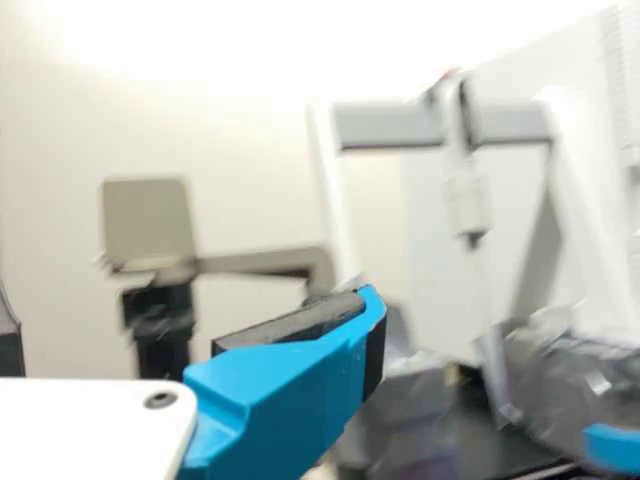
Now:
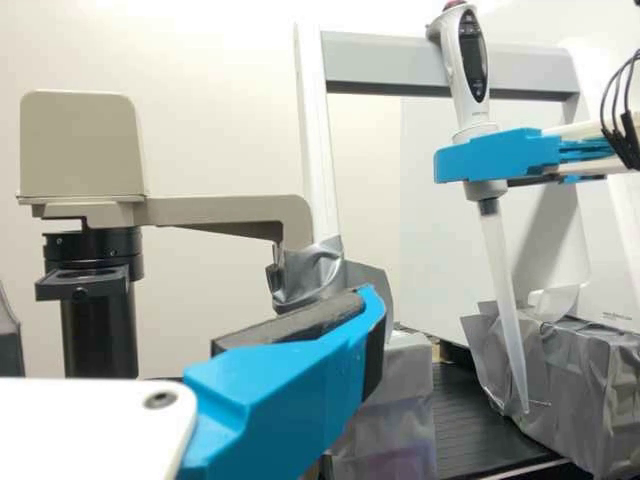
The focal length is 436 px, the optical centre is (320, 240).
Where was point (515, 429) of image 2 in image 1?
[530, 438]
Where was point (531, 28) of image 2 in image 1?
[511, 81]
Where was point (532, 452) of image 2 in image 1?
[547, 457]
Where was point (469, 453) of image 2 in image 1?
[489, 460]
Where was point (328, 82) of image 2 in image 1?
[340, 145]
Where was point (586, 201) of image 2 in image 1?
[571, 231]
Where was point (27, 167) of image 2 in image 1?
[107, 238]
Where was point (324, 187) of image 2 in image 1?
[344, 235]
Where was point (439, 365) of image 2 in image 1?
[455, 386]
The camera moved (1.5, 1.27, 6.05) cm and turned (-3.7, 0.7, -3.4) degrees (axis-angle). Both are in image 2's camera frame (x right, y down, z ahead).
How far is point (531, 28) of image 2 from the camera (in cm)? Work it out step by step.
Match in image 1: (511, 81)
Lens distortion: small
With the camera's turn undone = (511, 81) rotated by (3.7, -0.7, 3.4) degrees = (520, 61)
Shift in y = 61 - 28 = 33 px
Pixels from centre = 61 - 240 = -179 px
Depth = (focal length * move down - pixels from centre * move ahead) / shift = (436 * 1.27 - (-179) * 6.05) / 33 = (553.72 - (-1082.95)) / 33 = 1636.67 / 33 = 49.6 cm
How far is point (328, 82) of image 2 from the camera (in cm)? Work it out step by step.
Match in image 1: (340, 145)
Lens distortion: small
With the camera's turn undone = (340, 145) rotated by (3.7, -0.7, 3.4) degrees = (341, 116)
Shift in y = 116 - 82 = 34 px
Pixels from centre = 116 - 240 = -124 px
Depth = (focal length * move down - pixels from centre * move ahead) / shift = (436 * 1.27 - (-124) * 6.05) / 34 = (553.72 - (-750.2)) / 34 = 1303.92 / 34 = 38.4 cm
